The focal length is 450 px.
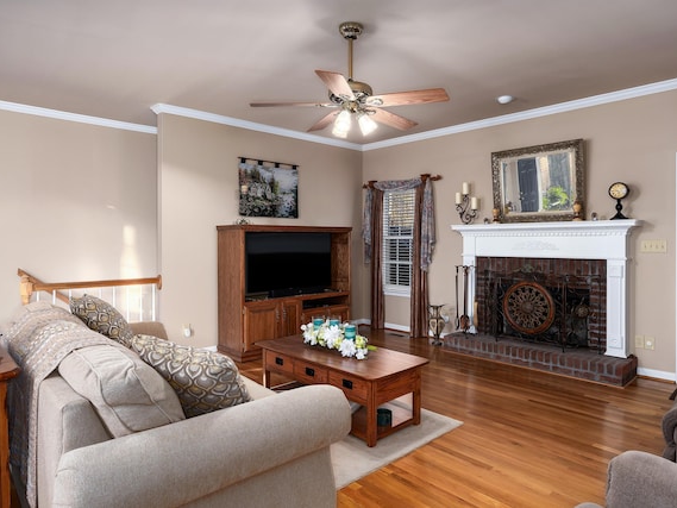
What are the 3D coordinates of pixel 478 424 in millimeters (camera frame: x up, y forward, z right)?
(-1233, 3229, 1019)

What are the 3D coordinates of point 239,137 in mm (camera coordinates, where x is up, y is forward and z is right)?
(1416, 5482, -1195)

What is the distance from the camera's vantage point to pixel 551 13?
2.81 meters

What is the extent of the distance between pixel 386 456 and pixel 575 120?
12.9 ft

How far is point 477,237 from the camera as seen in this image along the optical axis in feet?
17.6

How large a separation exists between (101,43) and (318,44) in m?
1.56

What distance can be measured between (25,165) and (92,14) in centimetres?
265

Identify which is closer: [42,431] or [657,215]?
[42,431]

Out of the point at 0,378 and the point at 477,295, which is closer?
the point at 0,378

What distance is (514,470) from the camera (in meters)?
2.58

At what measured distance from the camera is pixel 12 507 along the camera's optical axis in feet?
7.31

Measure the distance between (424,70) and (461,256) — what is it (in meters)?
2.66

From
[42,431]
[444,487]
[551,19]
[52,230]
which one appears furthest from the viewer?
[52,230]

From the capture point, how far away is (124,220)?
18.1 feet

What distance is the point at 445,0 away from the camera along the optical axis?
2672 millimetres

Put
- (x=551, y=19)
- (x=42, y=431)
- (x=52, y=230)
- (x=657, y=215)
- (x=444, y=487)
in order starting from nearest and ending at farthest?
1. (x=42, y=431)
2. (x=444, y=487)
3. (x=551, y=19)
4. (x=657, y=215)
5. (x=52, y=230)

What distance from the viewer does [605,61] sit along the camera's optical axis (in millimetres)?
3546

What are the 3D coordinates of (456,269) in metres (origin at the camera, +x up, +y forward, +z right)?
(-0.20, 5.74, 1.52)

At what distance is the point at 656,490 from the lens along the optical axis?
1.24 metres

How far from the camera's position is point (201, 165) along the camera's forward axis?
5.16 metres

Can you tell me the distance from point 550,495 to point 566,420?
111cm

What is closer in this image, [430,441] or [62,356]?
[62,356]

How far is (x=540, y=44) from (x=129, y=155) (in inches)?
183
